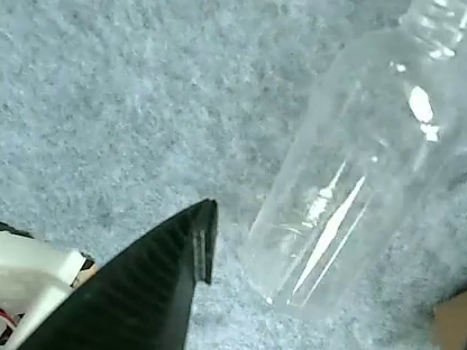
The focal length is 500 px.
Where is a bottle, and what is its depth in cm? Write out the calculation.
Pixel: (366, 156)
Opposite edges: (304, 119), (435, 179)
Span in the image = √((435 − 304)² + (179 − 119)²) = 144 px
Physical span ≈ 5.1 cm
Distance = focal length × physical span ÷ span in the image = 500 × 5.1 ÷ 144 = 17.7 cm
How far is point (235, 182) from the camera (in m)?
0.193
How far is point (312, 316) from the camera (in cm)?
22.7
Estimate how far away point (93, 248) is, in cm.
22.2
